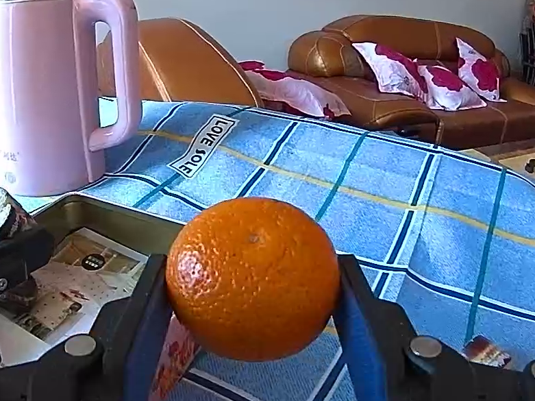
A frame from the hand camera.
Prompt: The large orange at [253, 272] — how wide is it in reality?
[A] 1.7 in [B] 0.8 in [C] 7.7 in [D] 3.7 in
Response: A

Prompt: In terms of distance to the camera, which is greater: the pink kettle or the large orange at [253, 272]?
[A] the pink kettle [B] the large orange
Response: A

